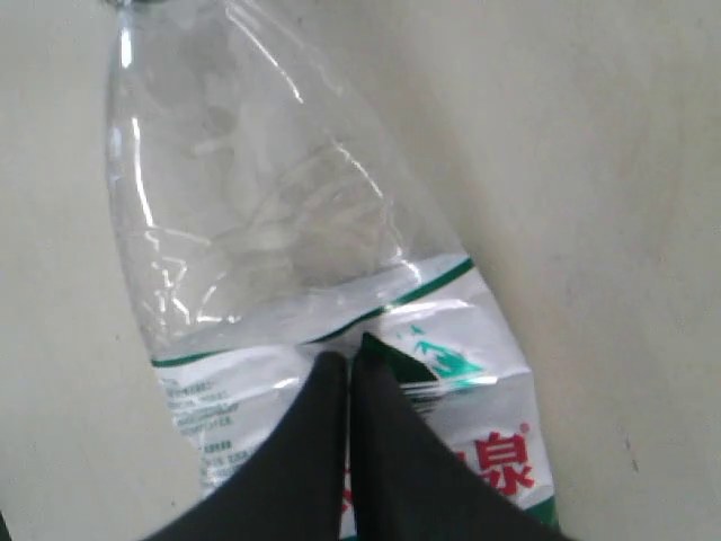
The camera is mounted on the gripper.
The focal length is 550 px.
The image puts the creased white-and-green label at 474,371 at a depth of 115 millimetres.
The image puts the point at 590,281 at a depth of 109 millimetres.
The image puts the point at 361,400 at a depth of 96 millimetres.
